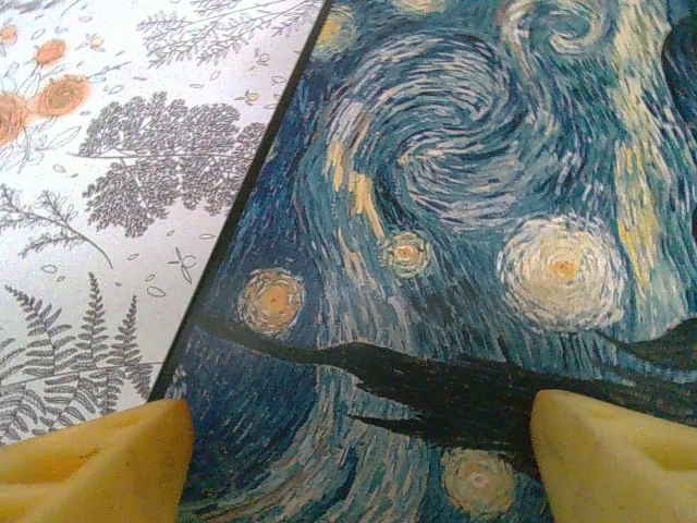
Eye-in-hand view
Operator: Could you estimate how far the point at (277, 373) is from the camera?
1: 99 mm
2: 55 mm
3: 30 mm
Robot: 1
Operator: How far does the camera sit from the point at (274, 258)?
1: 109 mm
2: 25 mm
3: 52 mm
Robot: 1
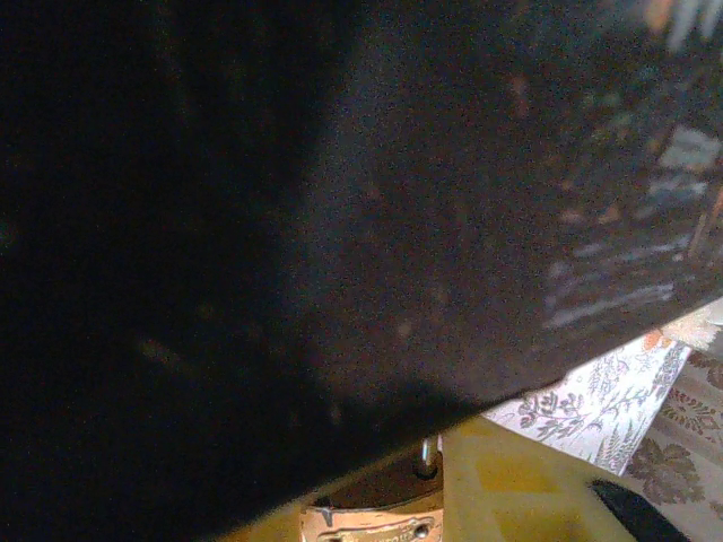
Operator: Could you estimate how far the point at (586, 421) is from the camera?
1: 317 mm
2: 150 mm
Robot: 1
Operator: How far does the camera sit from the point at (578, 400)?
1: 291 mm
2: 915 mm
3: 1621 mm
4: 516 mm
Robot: 1
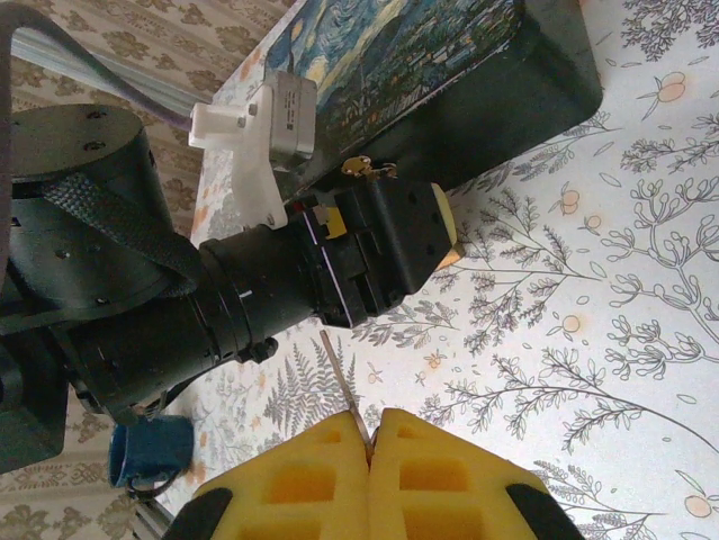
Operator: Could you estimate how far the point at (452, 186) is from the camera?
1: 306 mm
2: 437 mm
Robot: 1
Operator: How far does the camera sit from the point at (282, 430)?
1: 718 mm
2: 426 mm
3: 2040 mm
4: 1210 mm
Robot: 2
